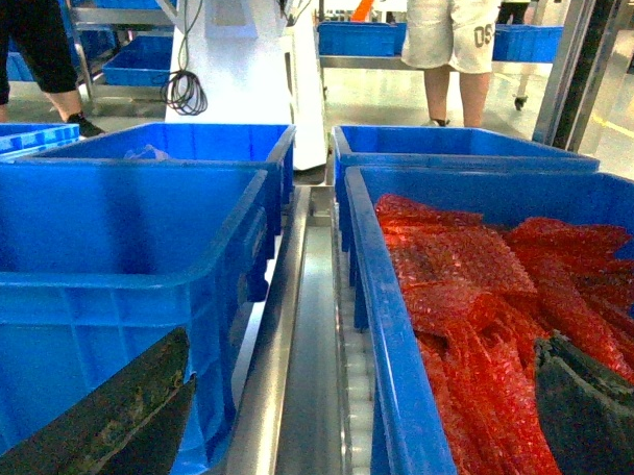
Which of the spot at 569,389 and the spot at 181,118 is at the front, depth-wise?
The spot at 569,389.
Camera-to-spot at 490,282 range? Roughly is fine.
~40 cm.
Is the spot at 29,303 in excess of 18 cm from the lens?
Yes.
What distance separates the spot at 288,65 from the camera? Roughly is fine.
~128 cm.
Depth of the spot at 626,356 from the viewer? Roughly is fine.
~34 cm.
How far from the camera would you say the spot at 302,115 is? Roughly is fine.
~135 cm.
